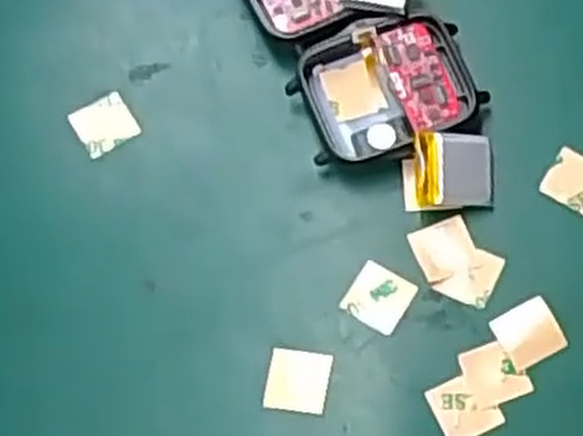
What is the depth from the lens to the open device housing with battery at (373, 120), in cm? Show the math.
Opposite edges: (287, 94), (488, 94)
Actual span parallel to the image plane ≈ 5.4 cm
Apparent span = 488 − 287 = 201 px
Focal length ≈ 950 px
Depth = focal length × actual span / apparent span = 950 × 5.4 / 201 = 25.5 cm
